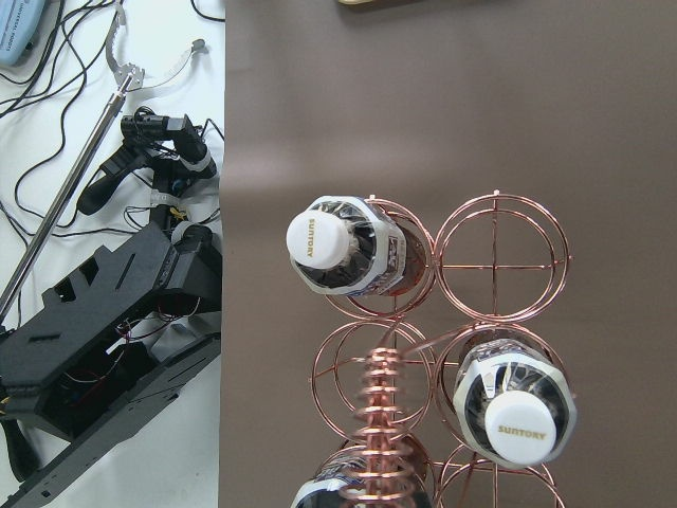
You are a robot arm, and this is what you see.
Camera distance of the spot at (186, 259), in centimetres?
58.3
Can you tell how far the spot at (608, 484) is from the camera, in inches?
18.7
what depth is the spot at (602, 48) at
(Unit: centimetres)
49.8
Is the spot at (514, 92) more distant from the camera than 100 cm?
No
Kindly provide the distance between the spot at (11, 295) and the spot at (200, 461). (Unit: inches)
15.2
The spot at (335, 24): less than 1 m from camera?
Yes
